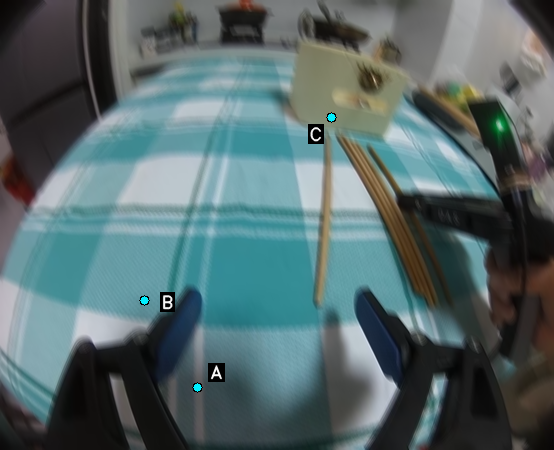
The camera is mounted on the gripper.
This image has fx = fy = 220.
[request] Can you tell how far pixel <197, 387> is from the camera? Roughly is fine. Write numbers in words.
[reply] ninety-three millimetres
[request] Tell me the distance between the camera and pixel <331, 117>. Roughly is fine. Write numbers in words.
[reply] two hundred eighty-three millimetres
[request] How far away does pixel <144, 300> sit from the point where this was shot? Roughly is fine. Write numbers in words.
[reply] one hundred twenty-two millimetres
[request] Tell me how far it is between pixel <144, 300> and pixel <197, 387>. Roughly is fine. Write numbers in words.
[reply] sixty-seven millimetres
